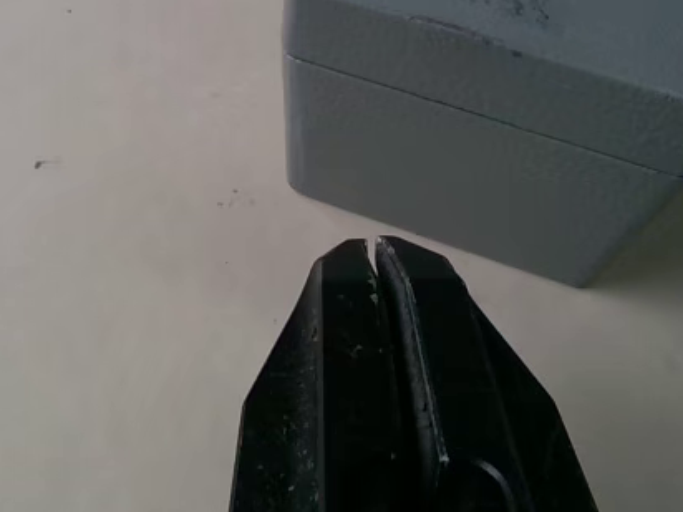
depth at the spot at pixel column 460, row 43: 9 cm
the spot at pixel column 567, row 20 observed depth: 10 cm
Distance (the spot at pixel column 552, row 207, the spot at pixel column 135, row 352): 8 cm
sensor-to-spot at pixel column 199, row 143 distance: 15 cm
